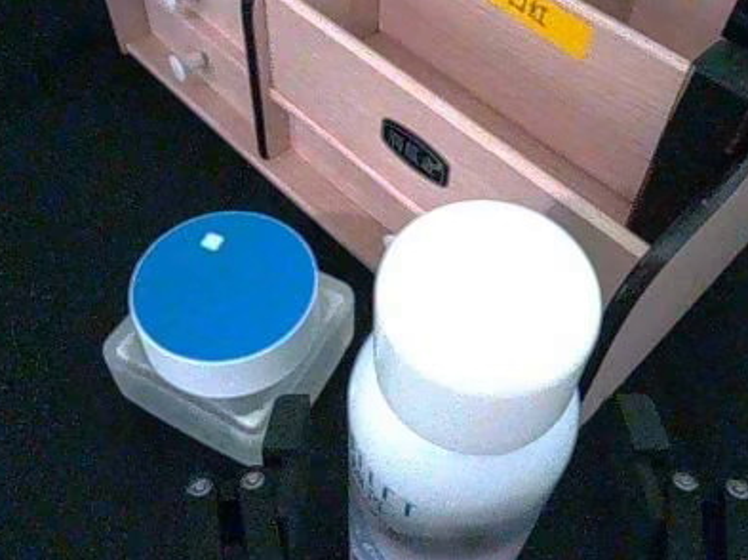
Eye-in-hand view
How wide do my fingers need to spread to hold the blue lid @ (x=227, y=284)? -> around 5.2 centimeters
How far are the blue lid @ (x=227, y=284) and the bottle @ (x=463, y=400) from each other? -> around 12.4 centimeters
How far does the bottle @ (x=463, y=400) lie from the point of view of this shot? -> around 10.9 centimeters
